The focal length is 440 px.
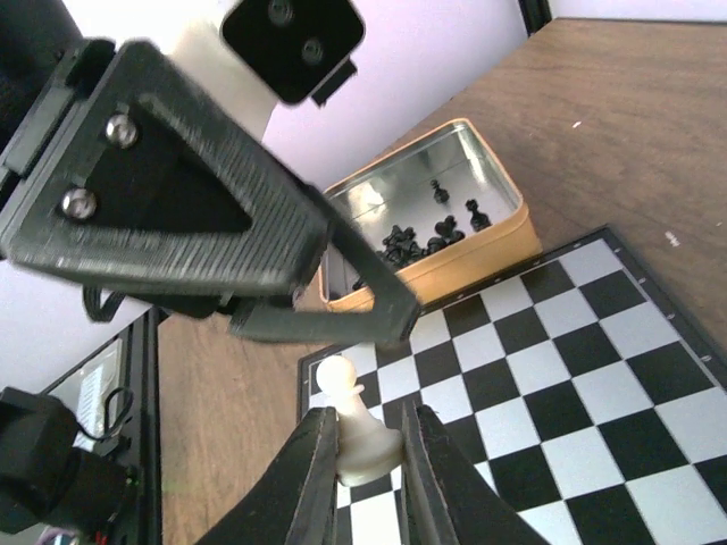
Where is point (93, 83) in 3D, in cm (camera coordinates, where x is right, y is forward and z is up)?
(-7.5, 12.2, 5.3)

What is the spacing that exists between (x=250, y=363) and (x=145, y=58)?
386 millimetres

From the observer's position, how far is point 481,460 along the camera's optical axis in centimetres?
26.6

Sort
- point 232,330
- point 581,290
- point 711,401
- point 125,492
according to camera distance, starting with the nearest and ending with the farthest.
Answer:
1. point 232,330
2. point 711,401
3. point 581,290
4. point 125,492

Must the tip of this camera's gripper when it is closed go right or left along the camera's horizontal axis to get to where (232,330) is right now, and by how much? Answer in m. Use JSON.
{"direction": "left", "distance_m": 0.049}

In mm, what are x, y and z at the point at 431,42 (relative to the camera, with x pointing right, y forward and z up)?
(102, 641, 335)

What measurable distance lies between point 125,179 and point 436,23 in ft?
2.093

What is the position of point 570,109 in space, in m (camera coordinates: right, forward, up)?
(0.222, 0.467, 0.173)

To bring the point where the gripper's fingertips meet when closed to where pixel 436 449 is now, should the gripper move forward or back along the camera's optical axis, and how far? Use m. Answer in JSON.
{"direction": "back", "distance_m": 0.023}

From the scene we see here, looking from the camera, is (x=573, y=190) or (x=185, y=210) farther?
(x=573, y=190)

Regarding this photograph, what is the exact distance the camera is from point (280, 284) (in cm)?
8.6

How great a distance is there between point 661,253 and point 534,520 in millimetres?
204

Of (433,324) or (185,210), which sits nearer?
(185,210)

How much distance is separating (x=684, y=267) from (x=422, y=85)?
0.480 metres

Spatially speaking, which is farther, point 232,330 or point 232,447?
point 232,447

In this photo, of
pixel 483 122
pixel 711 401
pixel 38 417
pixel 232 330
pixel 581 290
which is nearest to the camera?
pixel 232 330

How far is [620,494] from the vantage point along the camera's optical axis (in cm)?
22.1

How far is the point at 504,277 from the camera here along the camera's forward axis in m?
0.346

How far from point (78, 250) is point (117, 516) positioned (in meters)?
0.404

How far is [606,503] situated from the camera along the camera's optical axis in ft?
0.726

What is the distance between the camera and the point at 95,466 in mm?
393

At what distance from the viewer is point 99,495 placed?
388mm

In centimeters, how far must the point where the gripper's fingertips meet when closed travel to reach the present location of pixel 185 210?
8.0

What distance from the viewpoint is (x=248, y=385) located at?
1.452 feet

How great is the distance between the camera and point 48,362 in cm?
65.7

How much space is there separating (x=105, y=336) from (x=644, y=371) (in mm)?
693

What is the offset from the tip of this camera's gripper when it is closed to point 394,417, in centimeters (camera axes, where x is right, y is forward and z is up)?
(2.2, 22.0, -6.9)
